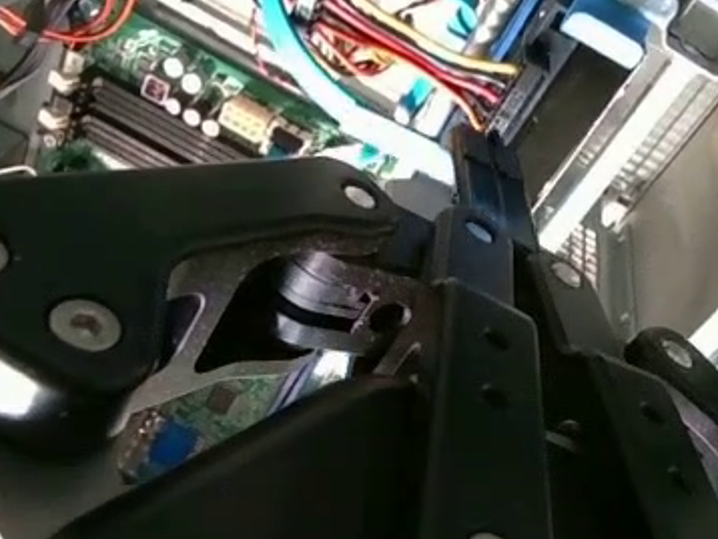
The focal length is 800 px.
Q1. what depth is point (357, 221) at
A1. 0.116 m

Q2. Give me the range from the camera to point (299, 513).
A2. 0.071 m

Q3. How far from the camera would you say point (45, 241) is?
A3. 0.082 m

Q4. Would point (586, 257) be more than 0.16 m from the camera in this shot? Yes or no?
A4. yes

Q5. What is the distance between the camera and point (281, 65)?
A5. 0.339 m

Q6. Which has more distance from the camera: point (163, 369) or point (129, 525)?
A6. point (163, 369)

